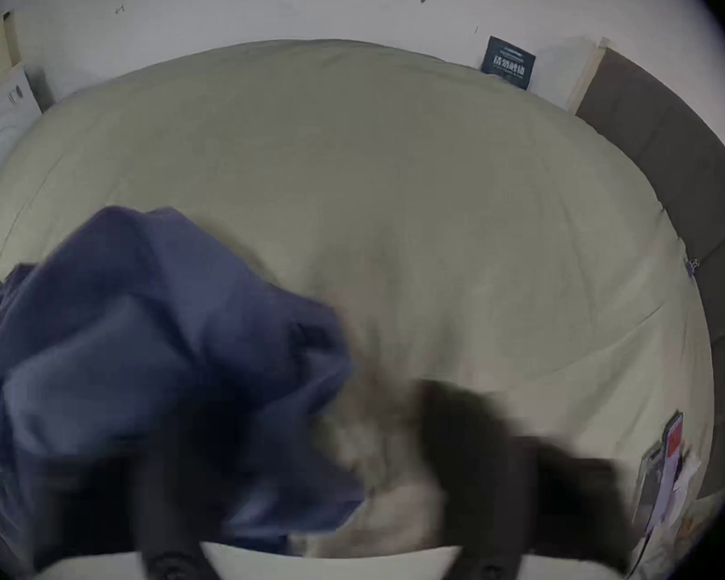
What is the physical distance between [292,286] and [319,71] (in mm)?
361

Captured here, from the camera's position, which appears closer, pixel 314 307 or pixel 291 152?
pixel 314 307

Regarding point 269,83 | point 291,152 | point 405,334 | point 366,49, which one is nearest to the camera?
point 405,334

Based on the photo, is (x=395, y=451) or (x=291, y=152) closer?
(x=395, y=451)

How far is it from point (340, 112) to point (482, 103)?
25.1 centimetres

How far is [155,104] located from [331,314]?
41.1 centimetres

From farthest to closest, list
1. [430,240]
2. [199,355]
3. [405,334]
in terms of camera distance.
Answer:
[430,240], [405,334], [199,355]

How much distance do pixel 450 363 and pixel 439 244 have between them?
0.074m

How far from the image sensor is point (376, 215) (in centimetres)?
16.1

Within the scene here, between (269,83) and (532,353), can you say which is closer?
(532,353)

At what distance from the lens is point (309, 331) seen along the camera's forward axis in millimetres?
105

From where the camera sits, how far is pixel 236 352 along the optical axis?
91 millimetres

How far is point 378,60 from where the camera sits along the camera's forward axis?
353 mm

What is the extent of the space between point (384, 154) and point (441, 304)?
5.20 inches

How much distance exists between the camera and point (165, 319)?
0.273 ft

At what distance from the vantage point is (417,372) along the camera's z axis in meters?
0.123

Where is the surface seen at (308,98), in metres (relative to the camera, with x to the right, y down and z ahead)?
(-0.057, -0.217, 0.231)

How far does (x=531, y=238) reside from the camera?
174 mm

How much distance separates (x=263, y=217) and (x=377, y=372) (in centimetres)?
11.4

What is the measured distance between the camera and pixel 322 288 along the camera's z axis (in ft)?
0.443

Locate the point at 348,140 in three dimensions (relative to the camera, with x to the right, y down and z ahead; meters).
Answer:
(-0.010, -0.129, 0.196)

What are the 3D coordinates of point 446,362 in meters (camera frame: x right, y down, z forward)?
(0.044, 0.038, 0.127)

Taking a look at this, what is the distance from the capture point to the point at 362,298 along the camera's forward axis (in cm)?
13.6
